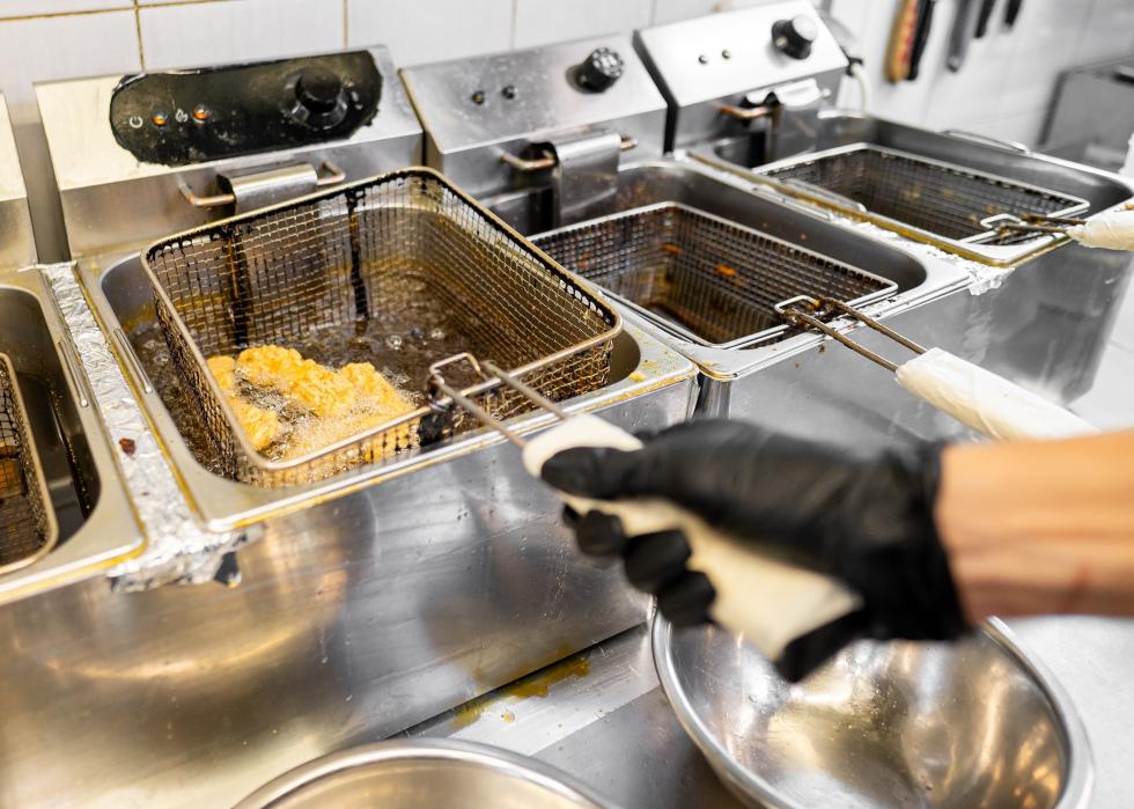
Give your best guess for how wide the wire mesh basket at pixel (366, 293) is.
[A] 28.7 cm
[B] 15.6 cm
B
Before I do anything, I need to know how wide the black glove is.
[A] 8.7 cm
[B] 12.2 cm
A
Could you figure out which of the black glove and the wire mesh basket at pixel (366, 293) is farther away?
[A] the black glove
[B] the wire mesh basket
B
